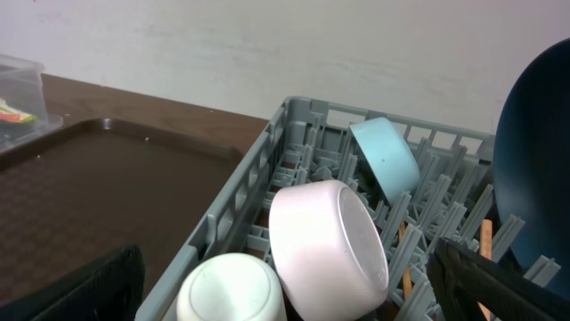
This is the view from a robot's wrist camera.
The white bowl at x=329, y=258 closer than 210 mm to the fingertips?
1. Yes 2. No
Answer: 1.
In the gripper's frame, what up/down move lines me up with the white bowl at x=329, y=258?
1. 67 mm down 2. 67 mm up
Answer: 1.
